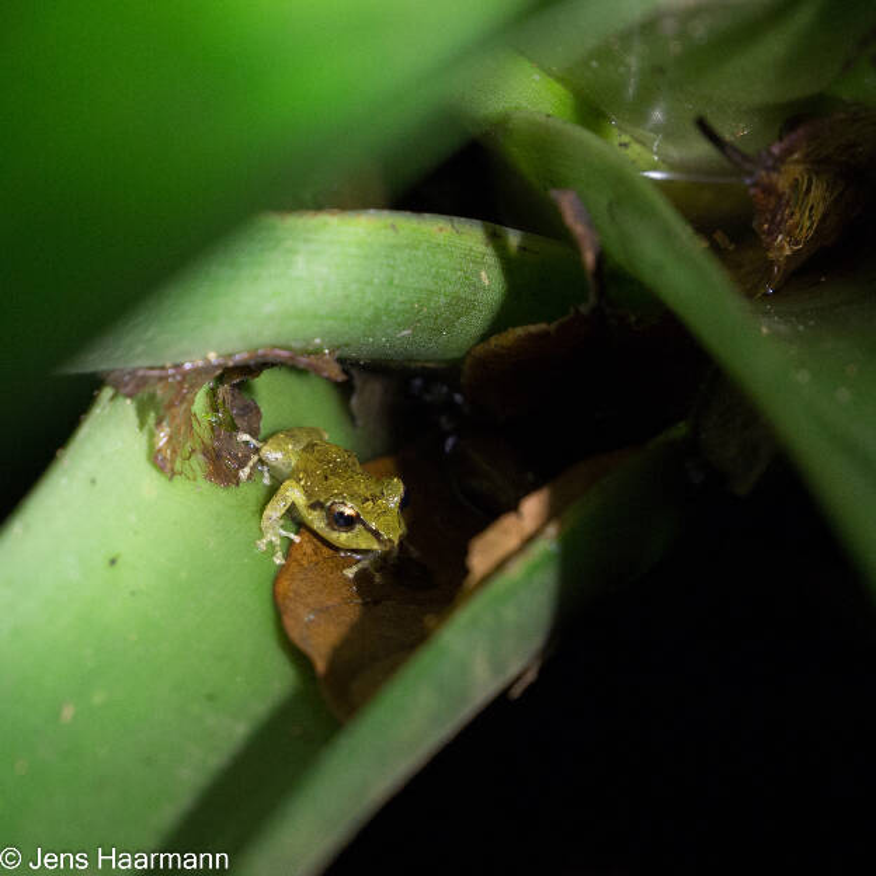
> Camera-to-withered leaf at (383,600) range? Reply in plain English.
That's 150 mm.
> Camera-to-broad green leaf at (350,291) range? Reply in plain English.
Close to 132 mm.
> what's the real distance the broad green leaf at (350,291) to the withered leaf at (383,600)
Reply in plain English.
It's about 44 mm.
